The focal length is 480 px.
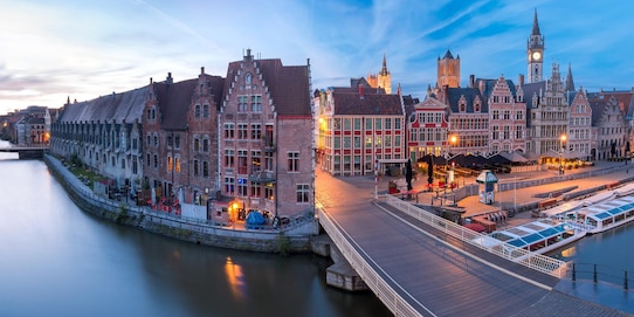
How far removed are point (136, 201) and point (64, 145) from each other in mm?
47739

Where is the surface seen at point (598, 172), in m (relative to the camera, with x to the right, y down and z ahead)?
(30.88, 1.54, 52.78)

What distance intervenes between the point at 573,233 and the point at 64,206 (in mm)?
41826

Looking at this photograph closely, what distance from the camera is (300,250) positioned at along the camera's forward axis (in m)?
27.9

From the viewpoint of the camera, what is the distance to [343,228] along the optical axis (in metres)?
25.1

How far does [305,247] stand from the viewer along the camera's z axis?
91.7ft

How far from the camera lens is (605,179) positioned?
49.3 meters

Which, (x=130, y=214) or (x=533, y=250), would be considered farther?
(x=130, y=214)

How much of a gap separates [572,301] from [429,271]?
5.08 m

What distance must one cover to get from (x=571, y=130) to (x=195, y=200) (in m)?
51.5

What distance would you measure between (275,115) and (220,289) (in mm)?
12588

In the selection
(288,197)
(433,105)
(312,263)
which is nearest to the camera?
(312,263)

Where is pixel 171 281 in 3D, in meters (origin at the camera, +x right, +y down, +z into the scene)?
(-7.55, 6.37, 25.08)

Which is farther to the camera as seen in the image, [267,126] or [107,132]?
[107,132]

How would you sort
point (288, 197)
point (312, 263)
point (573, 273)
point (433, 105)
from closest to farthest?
point (573, 273)
point (312, 263)
point (288, 197)
point (433, 105)

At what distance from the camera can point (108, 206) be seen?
38612mm

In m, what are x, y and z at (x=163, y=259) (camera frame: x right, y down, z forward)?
(-9.12, 5.96, 28.68)

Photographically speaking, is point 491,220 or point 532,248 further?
point 491,220

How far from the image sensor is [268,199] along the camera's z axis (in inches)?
1277

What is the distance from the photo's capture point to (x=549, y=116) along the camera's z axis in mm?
60179

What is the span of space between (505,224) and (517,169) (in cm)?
2304

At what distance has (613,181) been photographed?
1865 inches

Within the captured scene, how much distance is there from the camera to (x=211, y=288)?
941 inches
